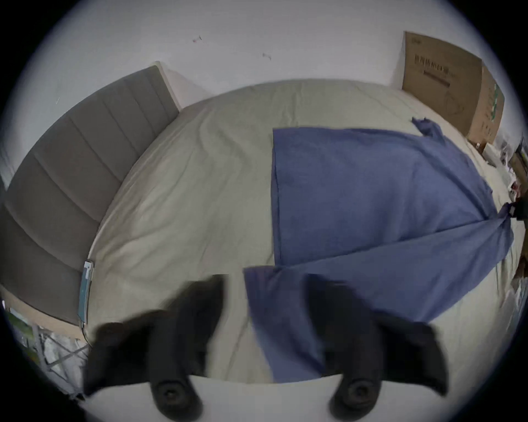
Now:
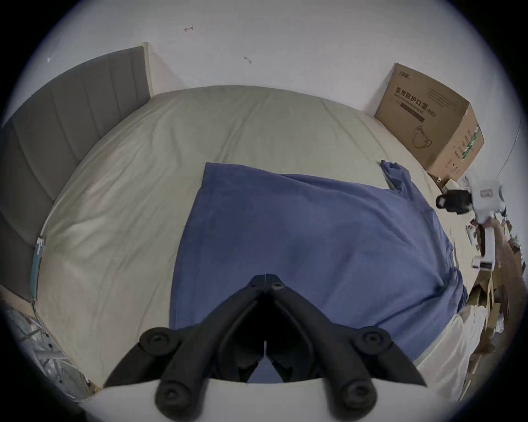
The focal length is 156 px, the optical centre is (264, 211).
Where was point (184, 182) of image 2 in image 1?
[259, 176]
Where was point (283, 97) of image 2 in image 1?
[315, 86]
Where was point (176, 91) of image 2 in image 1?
[204, 101]
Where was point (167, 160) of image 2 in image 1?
[228, 159]
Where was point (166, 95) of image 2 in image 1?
[195, 106]
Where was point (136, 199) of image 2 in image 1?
[205, 203]
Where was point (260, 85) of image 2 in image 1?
[286, 78]
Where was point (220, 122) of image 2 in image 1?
[268, 116]
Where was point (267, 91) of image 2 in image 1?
[296, 82]
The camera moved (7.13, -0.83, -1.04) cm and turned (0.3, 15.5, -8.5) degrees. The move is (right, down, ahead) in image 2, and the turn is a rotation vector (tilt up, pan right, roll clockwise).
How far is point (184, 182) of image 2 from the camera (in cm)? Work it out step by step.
Same point in image 1: (259, 176)
Lens distortion: too large to triangulate
Depth: about 23.8 cm
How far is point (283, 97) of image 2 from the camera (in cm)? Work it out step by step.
Same point in image 1: (315, 86)
Lens distortion: too large to triangulate
Depth: about 59.1 cm
